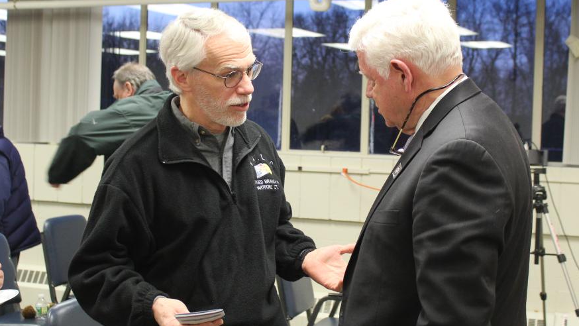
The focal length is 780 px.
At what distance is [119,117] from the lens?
11.5 ft

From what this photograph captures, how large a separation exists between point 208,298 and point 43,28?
207 inches

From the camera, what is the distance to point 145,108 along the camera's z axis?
361cm

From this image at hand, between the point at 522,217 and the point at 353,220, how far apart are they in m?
4.04

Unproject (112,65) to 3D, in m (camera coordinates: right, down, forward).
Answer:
(-1.44, -0.79, 6.42)

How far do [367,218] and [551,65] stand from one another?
13.4 ft

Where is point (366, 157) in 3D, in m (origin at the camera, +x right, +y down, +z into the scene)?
(0.55, -0.04, 5.56)

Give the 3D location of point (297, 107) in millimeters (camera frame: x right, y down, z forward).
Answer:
(63, -417, 5887)

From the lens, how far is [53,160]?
137 inches

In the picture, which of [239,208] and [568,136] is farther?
[568,136]

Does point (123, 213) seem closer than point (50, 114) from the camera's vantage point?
Yes

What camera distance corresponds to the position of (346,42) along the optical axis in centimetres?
578

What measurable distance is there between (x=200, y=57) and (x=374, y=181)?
12.2ft

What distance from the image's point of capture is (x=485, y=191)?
1.40 meters

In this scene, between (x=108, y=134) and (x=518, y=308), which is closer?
(x=518, y=308)

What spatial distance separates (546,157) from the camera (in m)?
4.58

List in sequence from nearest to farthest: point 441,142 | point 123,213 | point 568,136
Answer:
point 441,142 < point 123,213 < point 568,136

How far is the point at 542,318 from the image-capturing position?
5.11 metres

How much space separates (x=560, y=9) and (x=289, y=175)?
2.19m

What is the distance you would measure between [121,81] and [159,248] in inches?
93.2

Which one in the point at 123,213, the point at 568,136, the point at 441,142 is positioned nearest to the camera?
the point at 441,142

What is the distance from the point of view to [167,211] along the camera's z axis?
1784 mm

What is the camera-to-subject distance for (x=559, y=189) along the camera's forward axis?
5.06m
